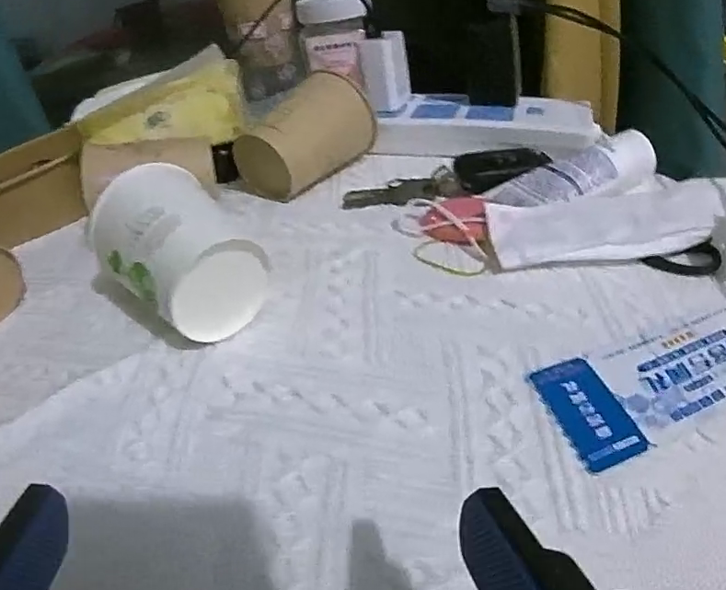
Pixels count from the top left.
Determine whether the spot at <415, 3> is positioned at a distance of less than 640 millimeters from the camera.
no

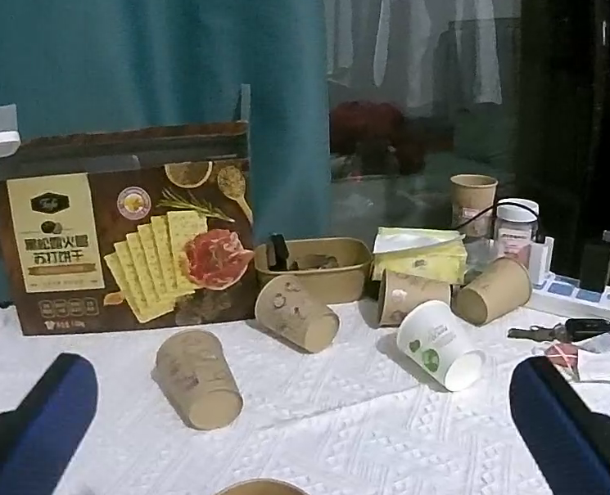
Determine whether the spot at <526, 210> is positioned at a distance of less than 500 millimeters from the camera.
no

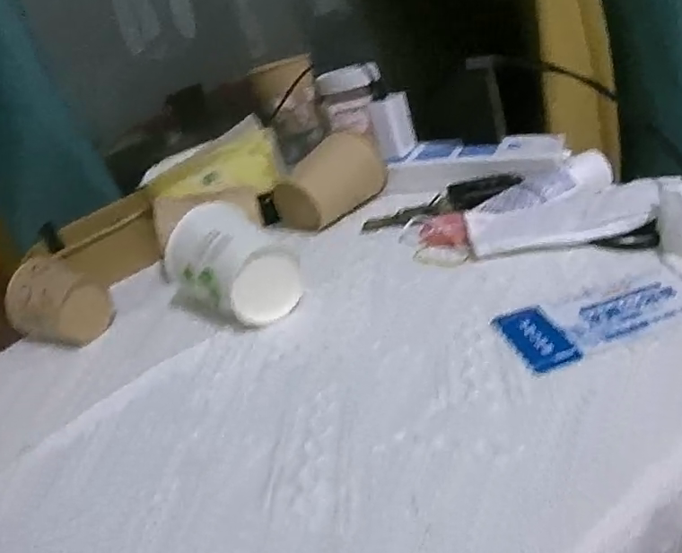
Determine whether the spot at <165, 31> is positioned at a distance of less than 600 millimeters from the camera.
no

